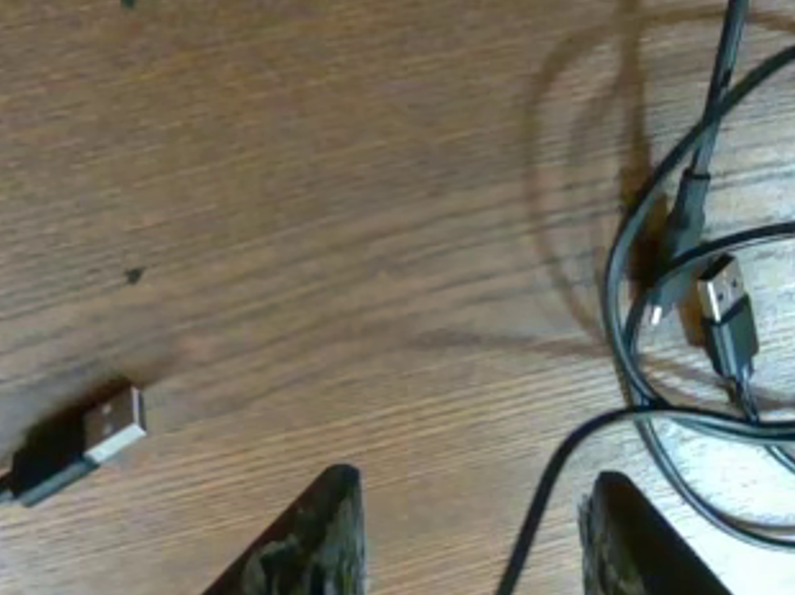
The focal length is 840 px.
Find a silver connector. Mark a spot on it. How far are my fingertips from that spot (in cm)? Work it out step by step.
Where the fingertips would meet: pixel (483, 511), depth ≈ 9.5 cm
Silver connector: pixel (116, 424), depth ≈ 17.7 cm
Forward = object depth - fingertip depth = 17.7 - 9.5 = 8.2 cm
Right of the fingertips ≈ -7.9 cm
Down from the fingertips ≈ 1.1 cm
Total distance = √(forward² + right² + down²) = √(8.2² + (-7.9)² + 1.1²) = 11.4 cm
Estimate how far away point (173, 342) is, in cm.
18.1
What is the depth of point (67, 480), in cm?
17.5
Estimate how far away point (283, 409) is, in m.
0.193
